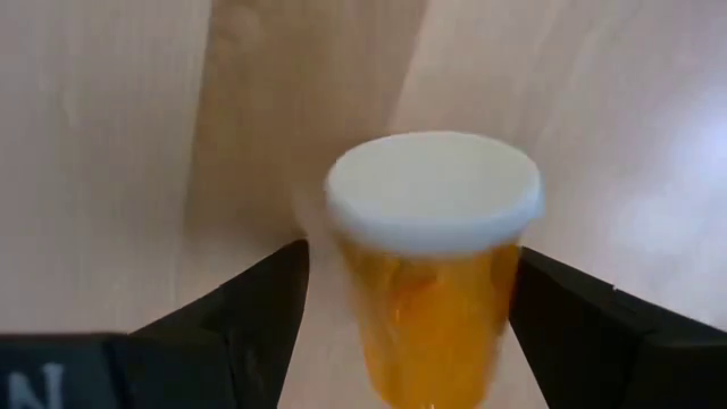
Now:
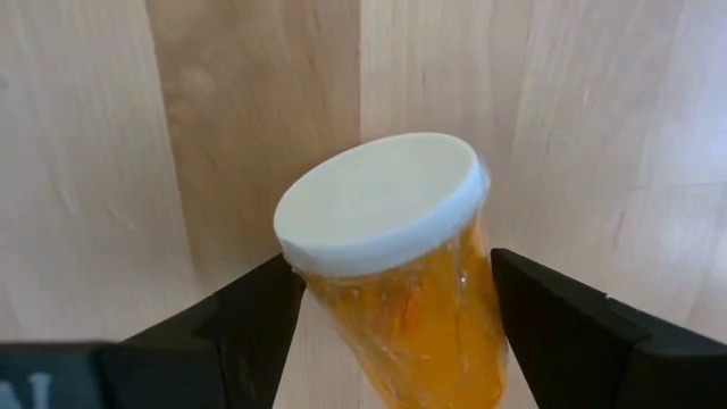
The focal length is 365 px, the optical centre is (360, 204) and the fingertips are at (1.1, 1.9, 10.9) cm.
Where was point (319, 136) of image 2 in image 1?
[354, 117]
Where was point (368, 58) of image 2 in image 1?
[421, 56]
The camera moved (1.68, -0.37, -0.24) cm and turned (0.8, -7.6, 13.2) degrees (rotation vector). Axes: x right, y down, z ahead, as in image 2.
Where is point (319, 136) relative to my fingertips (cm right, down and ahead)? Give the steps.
Same point in image 1: (354, 117)
Lens distortion: small
Corrected for the turn = (354, 117) rotated by (-0.8, 7.6, -13.2) degrees = (383, 120)
Disparity in x = 383 - 319 = 64 px
Pixels from centre = 383 - 360 = 23 px
Depth = (focal length × move right - pixels from centre × move ahead) / disparity = (365 × 1.68 - 23 × (-0.24)) / 64 = (613.2 - (-5.52)) / 64 = 618.72 / 64 = 9.7 cm
Right of the camera = (x - centre x) × depth / focal length = (319 - 360) × 9.7 / 365 = -1.1 cm
Down from the camera = (y - centre y) × depth / focal length = (136 - 204) × 9.7 / 365 = -1.8 cm
Offset = (right, down, depth) - fingertips = (-1.1, -1.8, 9.7) - (1.1, 1.9, 10.9) = (-2.2, -3.7, -1.2) cm
Would closing now pinch that exact spot? no
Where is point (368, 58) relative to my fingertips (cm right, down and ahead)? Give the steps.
Same point in image 1: (421, 56)
Lens distortion: small
Corrected for the turn = (421, 56) rotated by (-0.8, 7.6, -13.2) degrees = (435, 42)
Disparity in x = 435 - 368 = 67 px
Pixels from centre = 435 - 360 = 75 px
Depth = (focal length × move right - pixels from centre × move ahead) / disparity = (365 × 1.68 - 75 × (-0.24)) / 67 = (613.2 - (-18)) / 67 = 631.2 / 67 = 9.4 cm
Right of the camera = (x - centre x) × depth / focal length = (368 - 360) × 9.4 / 365 = 0.2 cm
Down from the camera = (y - centre y) × depth / focal length = (58 - 204) × 9.4 / 365 = -3.8 cm
Offset = (right, down, depth) - fingertips = (0.2, -3.8, 9.4) - (1.1, 1.9, 10.9) = (-0.9, -5.7, -1.5) cm
Would closing now pinch that exact spot? no
